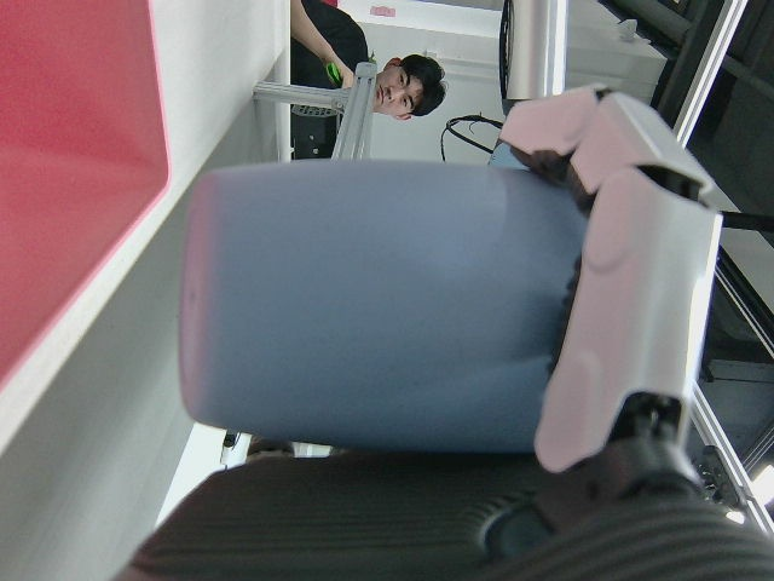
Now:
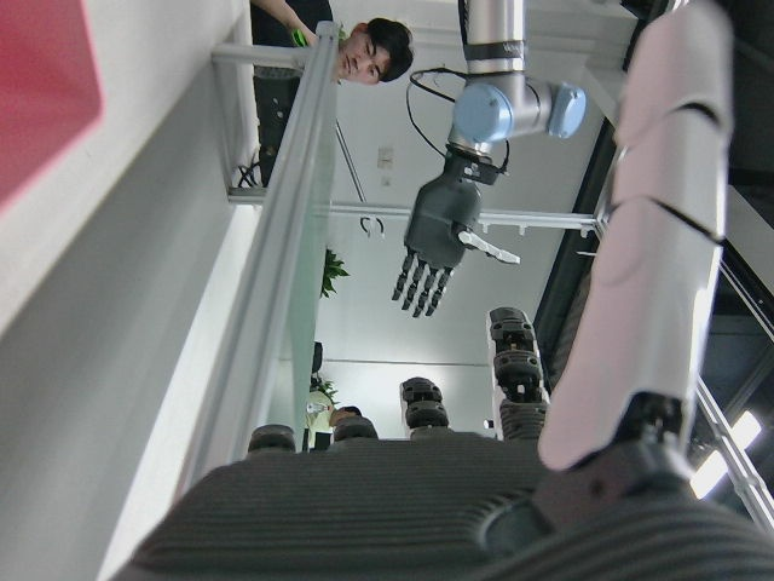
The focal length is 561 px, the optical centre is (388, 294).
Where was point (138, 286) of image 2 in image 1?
[172, 321]
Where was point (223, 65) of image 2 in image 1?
[263, 102]
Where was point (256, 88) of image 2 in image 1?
[294, 124]
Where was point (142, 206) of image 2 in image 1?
[181, 244]
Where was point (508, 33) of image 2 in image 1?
[547, 89]
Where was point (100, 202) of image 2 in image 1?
[145, 243]
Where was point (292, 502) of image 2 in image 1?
on the gripper
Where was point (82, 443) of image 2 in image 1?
[111, 480]
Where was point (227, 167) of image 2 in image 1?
hidden
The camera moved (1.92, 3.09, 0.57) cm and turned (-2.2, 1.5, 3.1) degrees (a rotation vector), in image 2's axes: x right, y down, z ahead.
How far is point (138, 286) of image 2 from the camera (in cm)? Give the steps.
In image 1: (172, 321)
Lens distortion: small
Without the rotation = (172, 321) rotated by (2.2, -1.5, -3.1) degrees = (157, 312)
Disparity in y = 312 − 286 = 26 px
Pixels from centre = 312 − 294 = 18 px
Depth = (focal length × move down − pixels from centre × move ahead) ÷ disparity = (561 × 3.09 − 18 × 0.57) ÷ 26 = (1733.49 − 10.26) ÷ 26 = 1723.23 ÷ 26 = 66.3 cm
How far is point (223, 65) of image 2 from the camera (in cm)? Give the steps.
In image 1: (263, 102)
Lens distortion: small
Without the rotation = (263, 102) rotated by (2.2, -1.5, -3.1) degrees = (235, 84)
Disparity in y = 84 − 65 = 19 px
Pixels from centre = 84 − 294 = -210 px
Depth = (focal length × move down − pixels from centre × move ahead) ÷ disparity = (561 × 3.09 − (-210) × 0.57) ÷ 19 = (1733.49 − (-119.7)) ÷ 19 = 1853.19 ÷ 19 = 97.5 cm
